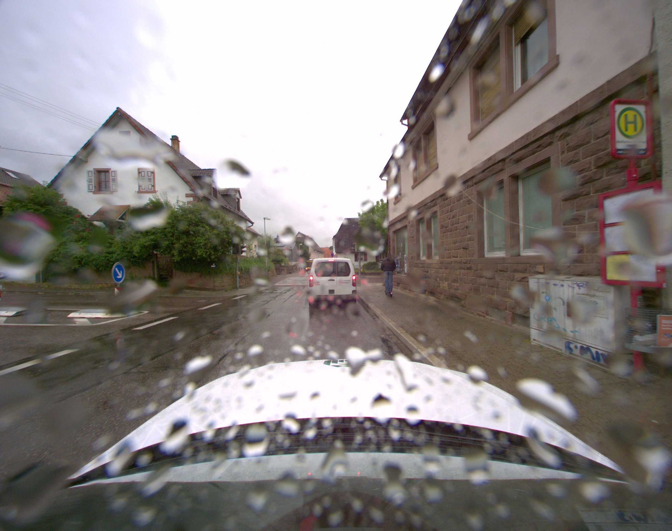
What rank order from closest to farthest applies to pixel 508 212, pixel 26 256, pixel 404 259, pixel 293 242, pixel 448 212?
pixel 508 212
pixel 448 212
pixel 404 259
pixel 26 256
pixel 293 242

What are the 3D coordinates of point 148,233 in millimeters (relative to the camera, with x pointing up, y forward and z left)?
(1623, 13566, 10381)

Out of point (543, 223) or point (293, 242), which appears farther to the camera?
point (293, 242)

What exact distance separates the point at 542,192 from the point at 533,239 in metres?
0.87

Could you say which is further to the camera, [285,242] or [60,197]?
[285,242]

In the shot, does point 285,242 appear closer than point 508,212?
No

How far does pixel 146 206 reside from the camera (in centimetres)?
1373

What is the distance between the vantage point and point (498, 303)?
552cm

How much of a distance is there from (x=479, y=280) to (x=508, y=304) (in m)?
1.05

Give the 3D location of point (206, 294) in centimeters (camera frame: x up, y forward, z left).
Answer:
(-168, 1383, 739)

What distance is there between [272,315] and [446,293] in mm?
5440

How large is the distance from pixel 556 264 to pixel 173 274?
63.9 ft

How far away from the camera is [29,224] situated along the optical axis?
544 inches

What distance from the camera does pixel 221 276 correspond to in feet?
51.3

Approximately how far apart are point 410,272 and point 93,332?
36.9 feet

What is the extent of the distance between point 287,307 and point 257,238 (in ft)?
117

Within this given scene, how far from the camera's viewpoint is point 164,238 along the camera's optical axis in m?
13.3

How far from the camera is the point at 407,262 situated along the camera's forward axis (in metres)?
11.5

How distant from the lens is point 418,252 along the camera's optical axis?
10.5 m

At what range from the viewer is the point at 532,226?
4.88 meters

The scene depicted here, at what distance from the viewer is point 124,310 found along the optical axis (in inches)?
323

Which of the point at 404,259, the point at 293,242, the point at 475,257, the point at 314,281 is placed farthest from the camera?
the point at 293,242

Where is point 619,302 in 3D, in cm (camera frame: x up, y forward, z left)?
(-45, 298, -331)
